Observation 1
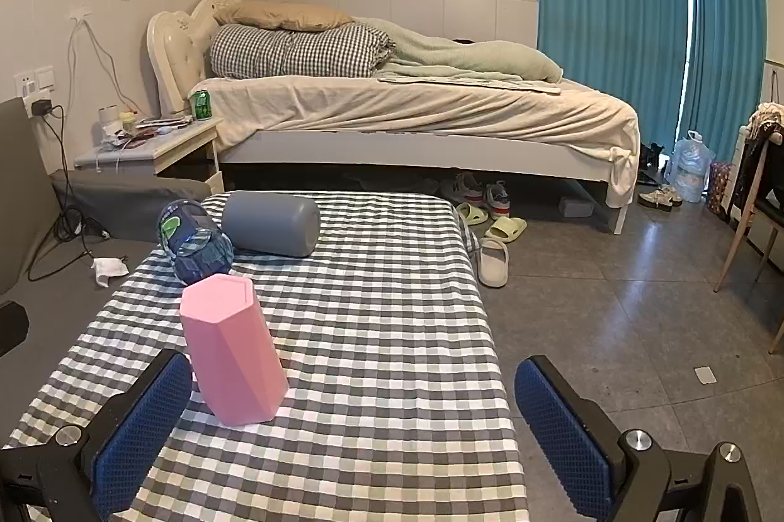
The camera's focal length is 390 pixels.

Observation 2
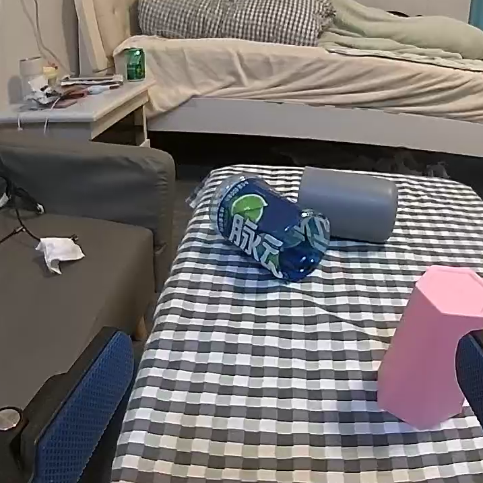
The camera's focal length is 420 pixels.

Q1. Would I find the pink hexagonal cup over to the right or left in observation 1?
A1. left

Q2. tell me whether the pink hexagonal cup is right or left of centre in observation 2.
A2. right

